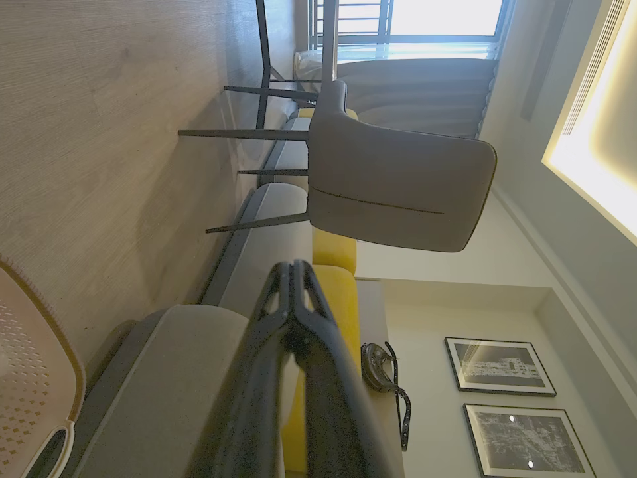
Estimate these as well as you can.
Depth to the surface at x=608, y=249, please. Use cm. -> about 243 cm
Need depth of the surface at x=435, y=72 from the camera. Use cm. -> about 338 cm
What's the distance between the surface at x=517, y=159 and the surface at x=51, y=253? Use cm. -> about 407 cm
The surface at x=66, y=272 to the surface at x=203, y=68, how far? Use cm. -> about 88 cm
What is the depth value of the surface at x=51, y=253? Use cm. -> about 54 cm
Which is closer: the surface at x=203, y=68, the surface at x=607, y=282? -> the surface at x=203, y=68
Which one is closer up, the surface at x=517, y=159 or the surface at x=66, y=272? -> the surface at x=66, y=272
